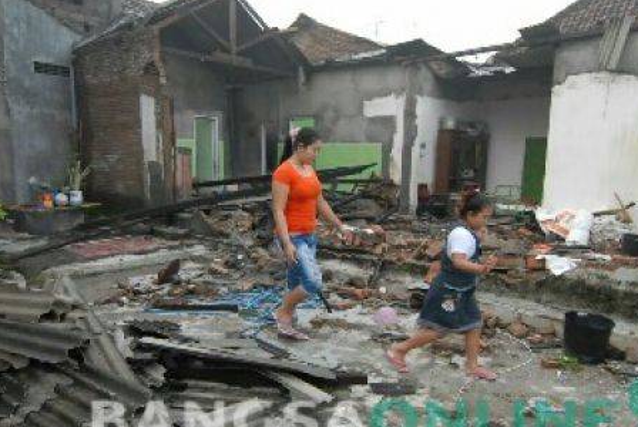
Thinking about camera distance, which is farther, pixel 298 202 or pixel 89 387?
pixel 298 202

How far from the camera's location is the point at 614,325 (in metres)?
4.70

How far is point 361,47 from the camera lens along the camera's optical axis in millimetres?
17609

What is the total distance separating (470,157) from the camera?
16.7 meters

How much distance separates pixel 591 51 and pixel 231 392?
37.0 feet

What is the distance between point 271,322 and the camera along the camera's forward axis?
18.1ft

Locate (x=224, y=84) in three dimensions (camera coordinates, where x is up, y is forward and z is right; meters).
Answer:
(4.04, 16.82, -2.97)

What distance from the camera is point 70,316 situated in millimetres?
3689

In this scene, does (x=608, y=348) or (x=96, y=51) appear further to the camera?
(x=96, y=51)

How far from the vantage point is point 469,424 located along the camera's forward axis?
3442 millimetres

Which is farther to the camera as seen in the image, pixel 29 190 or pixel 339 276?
pixel 29 190

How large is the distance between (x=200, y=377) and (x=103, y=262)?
469 cm

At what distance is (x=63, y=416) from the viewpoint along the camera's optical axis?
259 cm

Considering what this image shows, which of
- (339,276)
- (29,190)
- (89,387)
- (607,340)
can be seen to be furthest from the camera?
(29,190)

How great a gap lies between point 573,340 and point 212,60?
11.2 meters

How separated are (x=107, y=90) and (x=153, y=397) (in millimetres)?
10864

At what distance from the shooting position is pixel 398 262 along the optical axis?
7.26 m

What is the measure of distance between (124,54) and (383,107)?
6750mm

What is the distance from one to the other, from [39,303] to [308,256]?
2194 millimetres

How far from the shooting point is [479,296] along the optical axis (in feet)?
19.6

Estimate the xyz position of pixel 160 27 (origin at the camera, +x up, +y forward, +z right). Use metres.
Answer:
(3.95, 11.46, -3.37)

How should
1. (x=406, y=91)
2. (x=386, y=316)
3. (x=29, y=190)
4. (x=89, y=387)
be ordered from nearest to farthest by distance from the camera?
(x=89, y=387), (x=386, y=316), (x=29, y=190), (x=406, y=91)

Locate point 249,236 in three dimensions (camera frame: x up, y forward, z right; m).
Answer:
(-0.44, 9.62, -1.26)
